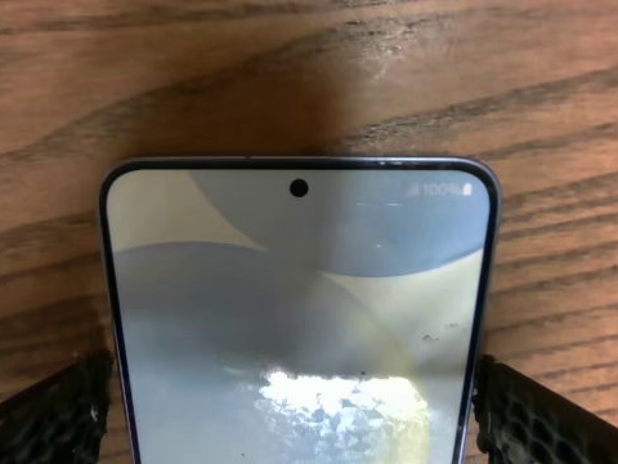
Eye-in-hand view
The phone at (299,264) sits 3cm from the gripper's fingertips.
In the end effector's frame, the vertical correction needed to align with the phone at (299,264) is 3cm up.
